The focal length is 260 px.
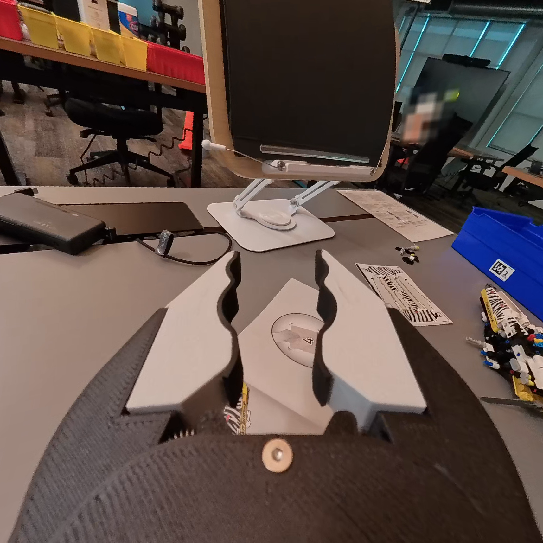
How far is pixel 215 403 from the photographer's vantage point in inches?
2.67

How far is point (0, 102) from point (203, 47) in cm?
388.2

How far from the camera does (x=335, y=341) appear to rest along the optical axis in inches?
3.12

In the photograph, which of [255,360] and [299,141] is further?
[299,141]

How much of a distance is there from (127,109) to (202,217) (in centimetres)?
195.1

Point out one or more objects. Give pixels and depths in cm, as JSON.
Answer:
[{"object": "black power bank", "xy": [40, 221], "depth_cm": 32.4}, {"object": "partly built lego model", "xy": [524, 356], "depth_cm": 28.3}, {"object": "white stand", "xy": [271, 221], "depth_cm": 48.6}, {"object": "sticker sheet", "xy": [402, 293], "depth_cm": 41.7}, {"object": "blue bin", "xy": [524, 264], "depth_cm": 47.2}, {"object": "open instruction booklet", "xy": [293, 336], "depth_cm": 28.9}]

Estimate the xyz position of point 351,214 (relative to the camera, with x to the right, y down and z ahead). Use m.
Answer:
(0.206, -0.144, 0.648)

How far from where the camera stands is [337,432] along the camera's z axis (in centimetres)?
5.5

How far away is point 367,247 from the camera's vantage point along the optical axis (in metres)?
0.52

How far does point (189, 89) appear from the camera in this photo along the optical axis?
1.43 meters

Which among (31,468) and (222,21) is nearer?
(31,468)

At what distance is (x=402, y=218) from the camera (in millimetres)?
710

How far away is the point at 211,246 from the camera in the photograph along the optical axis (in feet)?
1.32

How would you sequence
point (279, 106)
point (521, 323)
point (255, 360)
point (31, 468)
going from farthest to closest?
point (521, 323) > point (279, 106) > point (255, 360) > point (31, 468)

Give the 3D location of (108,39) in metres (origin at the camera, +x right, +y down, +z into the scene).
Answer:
(-0.681, -0.971, 1.149)

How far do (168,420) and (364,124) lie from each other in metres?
0.46

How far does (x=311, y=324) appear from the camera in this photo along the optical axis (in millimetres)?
313
